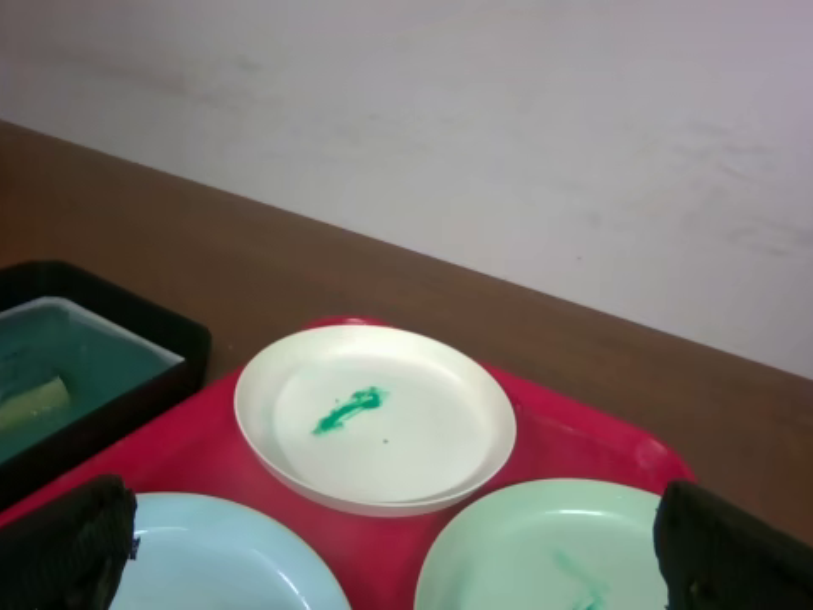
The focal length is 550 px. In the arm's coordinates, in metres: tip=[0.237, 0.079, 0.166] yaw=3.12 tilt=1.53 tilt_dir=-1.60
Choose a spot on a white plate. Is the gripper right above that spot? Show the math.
White plate: pixel (393, 458)
Where the gripper would land: below the picture
Offset right in the picture ≈ 0.026 m
Offset up in the picture ≈ 0.201 m
Picture right, in the arm's axes = (cos(yaw), sin(yaw)) = (cos(3.12), sin(3.12)) = (-1.000, 0.022)
Picture up, in the arm's axes = (-sin(yaw), cos(yaw)) = (-0.022, -1.000)
Move = offset right × picture right + offset up × picture up = 0.026 × (-1.000, 0.022) + 0.201 × (-0.022, -1.000) = (-0.030, -0.200) m
Goal = tip + move = (0.237, 0.079) + (-0.030, -0.200) = (0.207, -0.121) m
Distance to move = √((-0.030)² + (-0.200)²) = 0.202 m
Lined up (within 0.02 m)? 0.202 ≥ 0.02, so no
